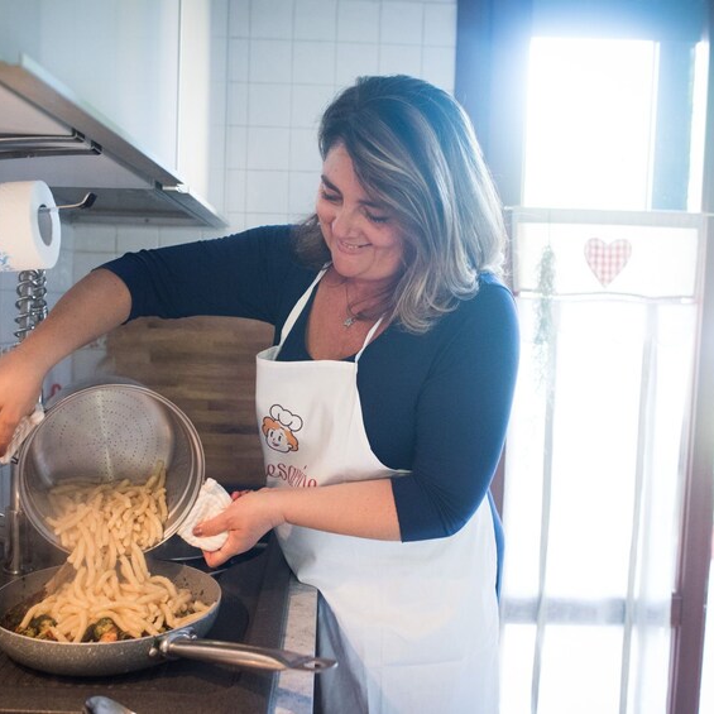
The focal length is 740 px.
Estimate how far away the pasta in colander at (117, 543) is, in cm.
99.6
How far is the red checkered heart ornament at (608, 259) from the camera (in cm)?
189.2
